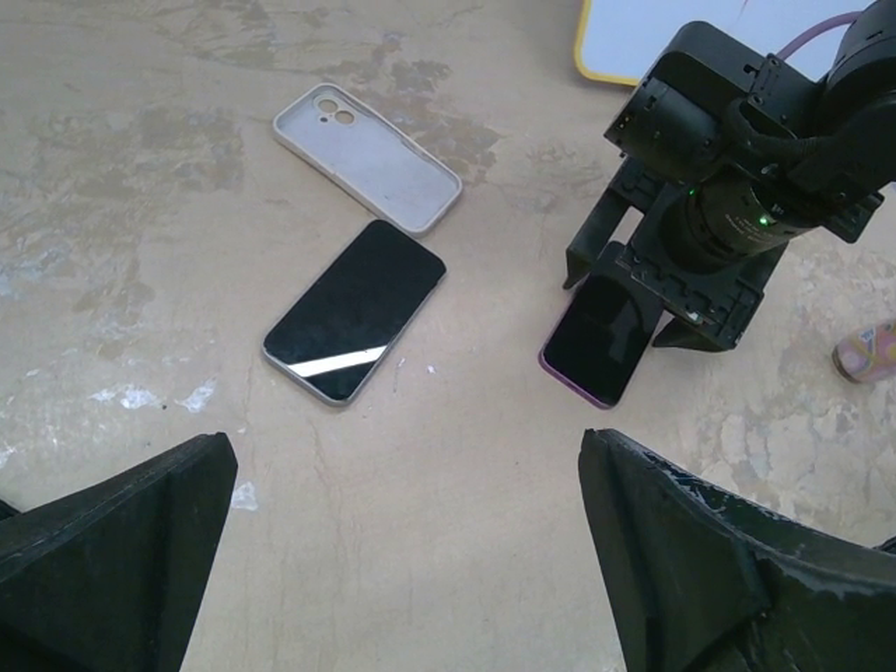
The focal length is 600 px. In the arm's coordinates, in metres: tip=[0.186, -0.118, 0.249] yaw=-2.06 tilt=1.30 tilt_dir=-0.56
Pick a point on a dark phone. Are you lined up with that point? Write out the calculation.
Dark phone: pixel (598, 343)
Spot straight below the gripper: (321, 557)
Gap right in the picture ≈ 0.198 m
Gap up in the picture ≈ 0.163 m
Picture right, in the arm's axes = (cos(yaw), sin(yaw)) = (cos(-2.06), sin(-2.06)) = (-0.470, -0.883)
Picture up, in the arm's axes = (-sin(yaw), cos(yaw)) = (0.883, -0.470)
Move = gap right × picture right + gap up × picture up = 0.198 × (-0.470, -0.883) + 0.163 × (0.883, -0.470) = (0.051, -0.251) m
Target = tip + move = (0.186, -0.118) + (0.051, -0.251) = (0.237, -0.369) m
Distance to move = √(0.051² + (-0.251)²) = 0.256 m
Lined up (within 0.02 m)? 0.256 ≥ 0.02, so no
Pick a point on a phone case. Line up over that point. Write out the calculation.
Phone case: pixel (329, 129)
Spot straight below the gripper: (321, 557)
Gap right in the picture ≈ -0.023 m
Gap up in the picture ≈ 0.331 m
Picture right, in the arm's axes = (cos(yaw), sin(yaw)) = (cos(-2.06), sin(-2.06)) = (-0.470, -0.883)
Picture up, in the arm's axes = (-sin(yaw), cos(yaw)) = (0.883, -0.470)
Move = gap right × picture right + gap up × picture up = -0.023 × (-0.470, -0.883) + 0.331 × (0.883, -0.470) = (0.303, -0.135) m
Target = tip + move = (0.186, -0.118) + (0.303, -0.135) = (0.489, -0.253) m
Distance to move = √(0.303² + (-0.135)²) = 0.332 m
Lined up before moving (within 0.02 m)? 0.332 ≥ 0.02, so no
